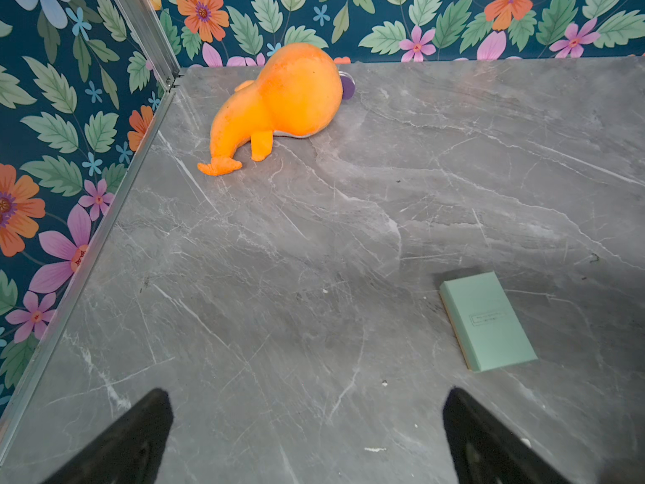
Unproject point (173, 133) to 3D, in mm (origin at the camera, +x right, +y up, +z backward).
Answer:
(-245, 165, -454)

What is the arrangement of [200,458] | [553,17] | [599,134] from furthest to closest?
[553,17], [599,134], [200,458]

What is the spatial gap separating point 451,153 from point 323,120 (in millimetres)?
182

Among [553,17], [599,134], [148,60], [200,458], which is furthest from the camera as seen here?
[148,60]

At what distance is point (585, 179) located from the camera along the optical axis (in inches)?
14.40

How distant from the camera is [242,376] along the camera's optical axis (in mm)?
283

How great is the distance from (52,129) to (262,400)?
42.2 centimetres

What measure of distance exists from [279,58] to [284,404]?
0.376m

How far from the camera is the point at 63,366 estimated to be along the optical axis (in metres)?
0.296

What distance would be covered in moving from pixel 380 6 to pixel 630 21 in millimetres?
364

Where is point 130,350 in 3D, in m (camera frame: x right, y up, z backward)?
(-0.209, -0.111, -0.300)

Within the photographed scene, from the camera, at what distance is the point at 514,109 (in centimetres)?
42.7

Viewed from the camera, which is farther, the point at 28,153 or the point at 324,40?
the point at 324,40

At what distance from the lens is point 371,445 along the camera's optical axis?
0.830 feet

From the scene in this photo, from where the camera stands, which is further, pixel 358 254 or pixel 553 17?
pixel 553 17

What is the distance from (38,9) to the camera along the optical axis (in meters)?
0.340

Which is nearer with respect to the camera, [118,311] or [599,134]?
[118,311]

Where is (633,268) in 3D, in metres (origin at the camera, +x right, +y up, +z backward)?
(0.328, -0.026, -0.313)

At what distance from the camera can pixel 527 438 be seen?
251mm

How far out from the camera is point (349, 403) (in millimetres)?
269

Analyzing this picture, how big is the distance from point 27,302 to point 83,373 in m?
0.137

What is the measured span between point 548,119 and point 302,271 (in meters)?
0.407

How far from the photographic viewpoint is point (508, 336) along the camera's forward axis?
26.3 centimetres
